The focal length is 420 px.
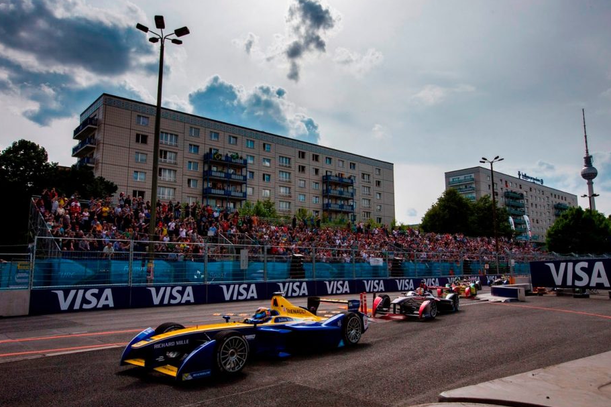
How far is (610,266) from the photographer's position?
18.8 meters

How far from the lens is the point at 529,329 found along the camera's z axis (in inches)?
398

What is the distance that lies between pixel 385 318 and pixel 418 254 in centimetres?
1607

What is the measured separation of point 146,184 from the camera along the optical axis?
5362 centimetres

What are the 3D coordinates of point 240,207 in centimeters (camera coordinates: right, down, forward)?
(-947, 59, 6146)

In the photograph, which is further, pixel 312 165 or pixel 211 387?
pixel 312 165

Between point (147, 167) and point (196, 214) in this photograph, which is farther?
point (147, 167)

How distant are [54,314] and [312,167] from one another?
2378 inches

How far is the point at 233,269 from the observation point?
59.2 feet

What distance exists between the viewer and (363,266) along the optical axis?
23703 millimetres

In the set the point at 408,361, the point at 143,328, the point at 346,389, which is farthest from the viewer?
the point at 143,328

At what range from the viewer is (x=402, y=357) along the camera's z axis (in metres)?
7.26

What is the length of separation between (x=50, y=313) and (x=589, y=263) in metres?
22.1

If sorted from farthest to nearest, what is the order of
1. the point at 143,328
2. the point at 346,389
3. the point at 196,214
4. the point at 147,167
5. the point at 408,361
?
the point at 147,167 → the point at 196,214 → the point at 143,328 → the point at 408,361 → the point at 346,389

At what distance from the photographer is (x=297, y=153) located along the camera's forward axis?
70524 millimetres

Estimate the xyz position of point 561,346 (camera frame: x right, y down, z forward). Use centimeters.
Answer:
(492, 275, 811)

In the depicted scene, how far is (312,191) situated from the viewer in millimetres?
72065

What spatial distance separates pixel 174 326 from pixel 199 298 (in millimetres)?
10142

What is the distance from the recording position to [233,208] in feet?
203

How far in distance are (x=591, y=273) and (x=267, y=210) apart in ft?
148

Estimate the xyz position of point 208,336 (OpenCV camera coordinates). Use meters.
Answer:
(-1.45, 1.99, 6.33)

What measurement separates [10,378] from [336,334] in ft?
17.0

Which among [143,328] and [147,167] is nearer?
[143,328]
